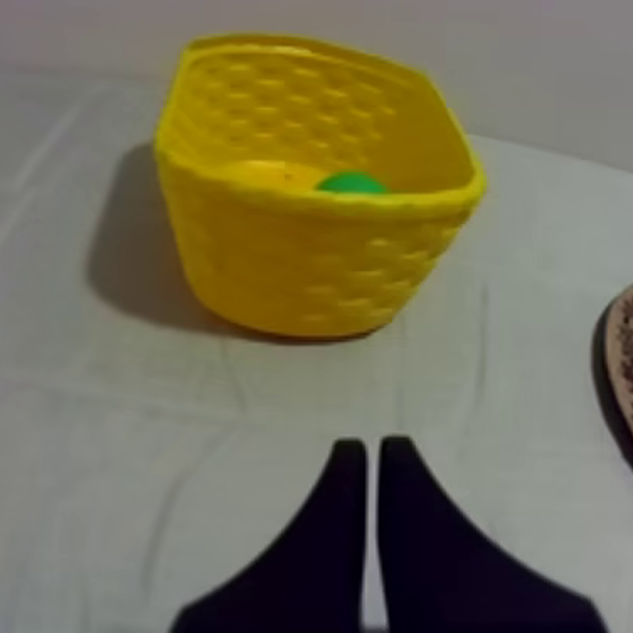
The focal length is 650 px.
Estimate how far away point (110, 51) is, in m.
0.616
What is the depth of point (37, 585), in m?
0.248
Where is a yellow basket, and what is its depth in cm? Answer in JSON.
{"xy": [292, 108], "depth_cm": 51.4}
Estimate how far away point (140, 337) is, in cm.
37.9
